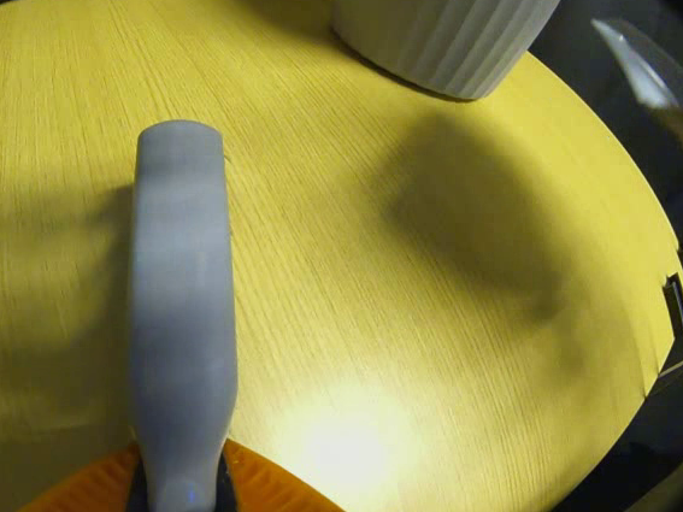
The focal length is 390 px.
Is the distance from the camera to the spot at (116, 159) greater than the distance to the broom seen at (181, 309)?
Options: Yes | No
Yes
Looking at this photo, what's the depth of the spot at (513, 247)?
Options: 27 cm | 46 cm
27 cm
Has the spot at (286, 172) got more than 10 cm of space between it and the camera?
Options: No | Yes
Yes
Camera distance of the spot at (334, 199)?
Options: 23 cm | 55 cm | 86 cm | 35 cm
23 cm
